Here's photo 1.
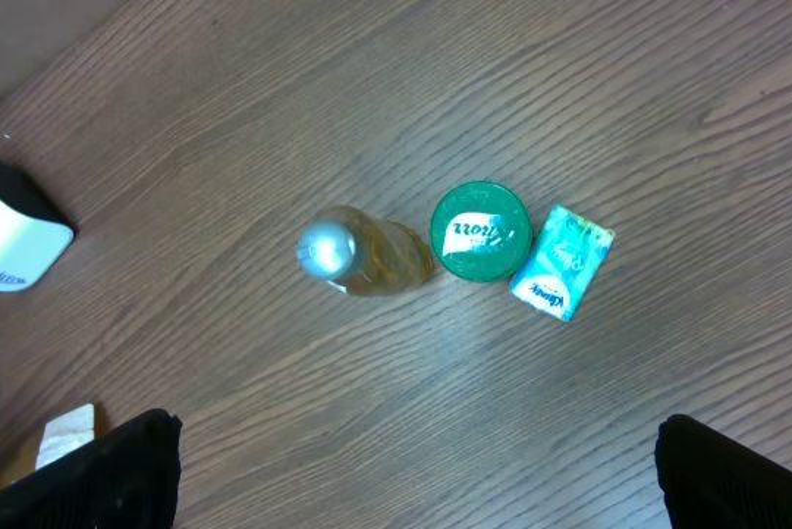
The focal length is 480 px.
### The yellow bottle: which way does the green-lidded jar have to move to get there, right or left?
Left

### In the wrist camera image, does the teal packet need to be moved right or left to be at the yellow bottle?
Left

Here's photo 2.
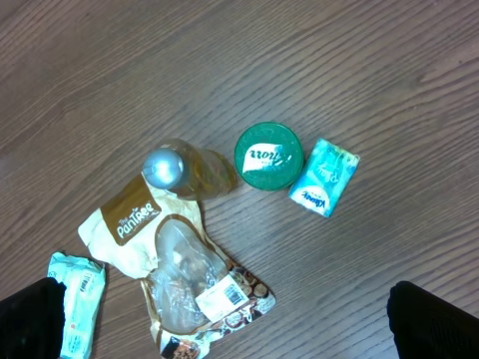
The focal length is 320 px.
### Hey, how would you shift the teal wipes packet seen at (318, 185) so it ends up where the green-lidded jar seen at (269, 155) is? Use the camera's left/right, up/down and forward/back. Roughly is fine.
59 millimeters left; 30 millimeters up; 53 millimeters back

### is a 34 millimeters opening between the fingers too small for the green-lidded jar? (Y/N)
Y

